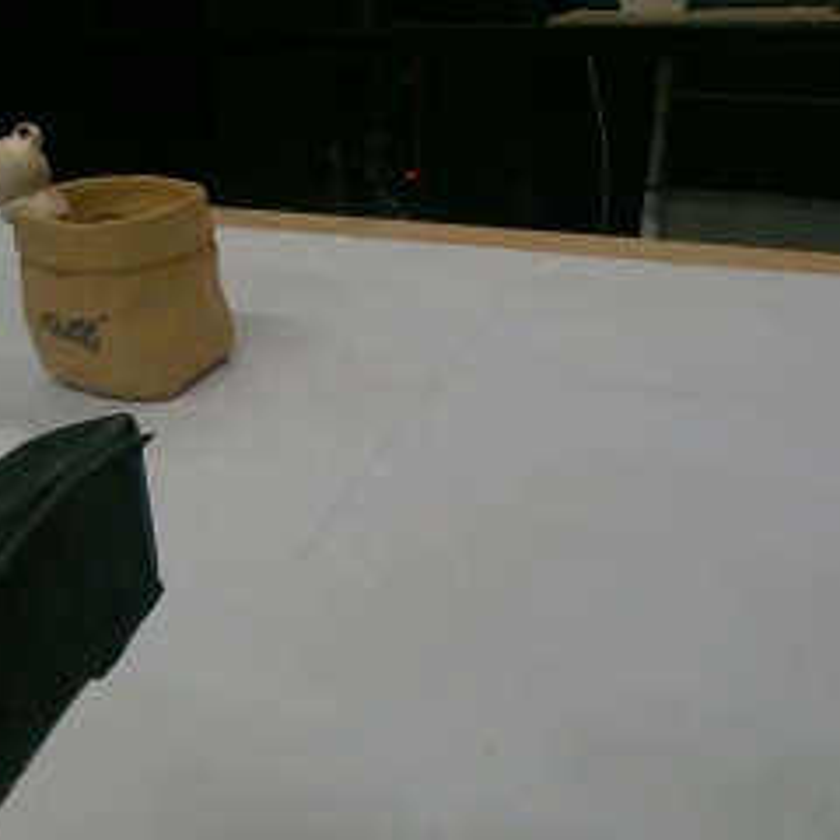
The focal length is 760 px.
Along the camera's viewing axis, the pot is 29 cm out.
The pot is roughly 8 cm across.
